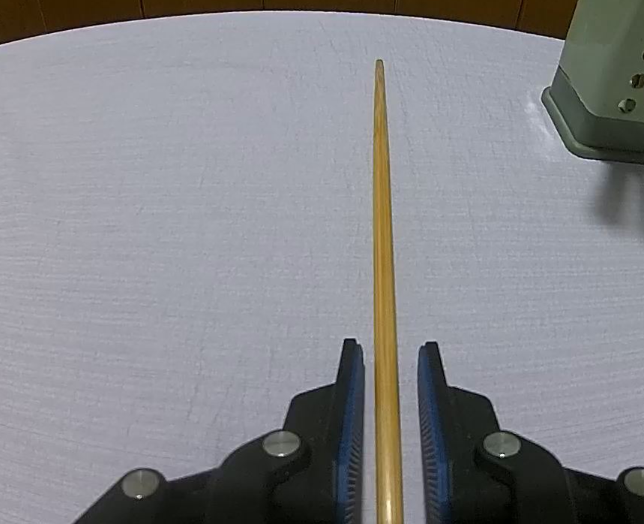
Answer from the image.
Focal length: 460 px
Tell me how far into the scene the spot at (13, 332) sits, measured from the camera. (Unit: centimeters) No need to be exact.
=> 15 centimeters
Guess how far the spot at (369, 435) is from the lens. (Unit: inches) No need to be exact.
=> 5 inches
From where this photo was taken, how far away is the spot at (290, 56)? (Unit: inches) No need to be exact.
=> 10 inches
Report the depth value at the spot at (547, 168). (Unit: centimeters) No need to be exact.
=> 19 centimeters
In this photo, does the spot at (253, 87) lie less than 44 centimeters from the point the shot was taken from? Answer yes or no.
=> yes
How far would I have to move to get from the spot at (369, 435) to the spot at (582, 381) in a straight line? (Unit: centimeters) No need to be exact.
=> 7 centimeters
